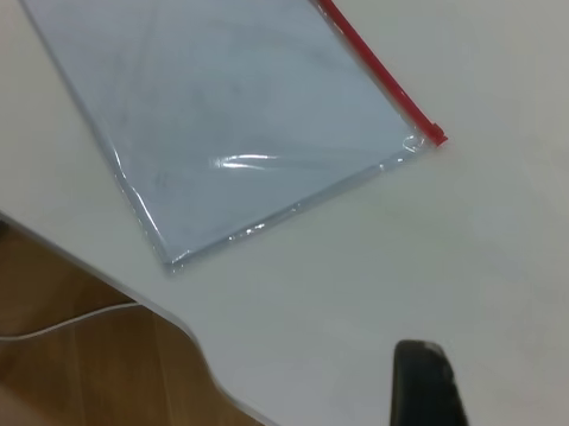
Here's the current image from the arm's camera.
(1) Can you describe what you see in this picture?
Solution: A clear plastic pouch with a red zip slider lies on a white table, with a dark gripper finger at the lower edge and a wooden floor with a white cable below.
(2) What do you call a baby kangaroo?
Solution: A joey
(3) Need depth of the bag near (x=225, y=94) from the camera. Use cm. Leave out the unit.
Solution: 57.1
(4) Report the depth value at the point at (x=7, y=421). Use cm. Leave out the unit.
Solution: 125.1
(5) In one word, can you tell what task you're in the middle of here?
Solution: Unclear
